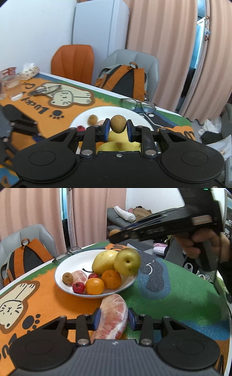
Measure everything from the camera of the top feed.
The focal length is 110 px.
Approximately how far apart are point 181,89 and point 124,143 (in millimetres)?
1379

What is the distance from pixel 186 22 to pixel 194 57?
0.49m

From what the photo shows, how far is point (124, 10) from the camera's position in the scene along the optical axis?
92.0cm

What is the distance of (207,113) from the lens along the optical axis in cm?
119.9

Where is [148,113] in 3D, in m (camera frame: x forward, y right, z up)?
(0.364, 0.104, -0.057)

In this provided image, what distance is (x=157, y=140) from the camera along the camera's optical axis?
3.49 inches

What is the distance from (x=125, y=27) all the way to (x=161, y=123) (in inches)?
48.87

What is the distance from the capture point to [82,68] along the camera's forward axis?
3.168 feet

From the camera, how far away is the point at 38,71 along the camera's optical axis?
1.830ft

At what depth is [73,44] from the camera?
3.401ft

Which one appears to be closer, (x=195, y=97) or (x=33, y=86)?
(x=33, y=86)

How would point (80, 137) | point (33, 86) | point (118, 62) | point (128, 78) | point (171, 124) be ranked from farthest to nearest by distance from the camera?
point (118, 62) → point (128, 78) → point (33, 86) → point (171, 124) → point (80, 137)

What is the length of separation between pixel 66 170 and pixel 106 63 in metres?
0.81

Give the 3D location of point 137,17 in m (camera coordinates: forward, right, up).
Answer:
(1.111, 0.248, 1.037)

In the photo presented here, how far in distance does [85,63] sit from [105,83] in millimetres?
427

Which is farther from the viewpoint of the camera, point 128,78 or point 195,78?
point 195,78

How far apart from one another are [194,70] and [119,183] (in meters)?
1.57

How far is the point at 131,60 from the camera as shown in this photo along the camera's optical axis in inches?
30.56

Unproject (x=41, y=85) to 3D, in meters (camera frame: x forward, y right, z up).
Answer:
(0.434, -0.383, 0.057)

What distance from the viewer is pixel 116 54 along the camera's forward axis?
79.7 centimetres

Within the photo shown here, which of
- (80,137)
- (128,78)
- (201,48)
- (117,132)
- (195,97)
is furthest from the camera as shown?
(195,97)

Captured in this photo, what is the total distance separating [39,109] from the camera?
29.7 centimetres

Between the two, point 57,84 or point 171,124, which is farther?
point 57,84
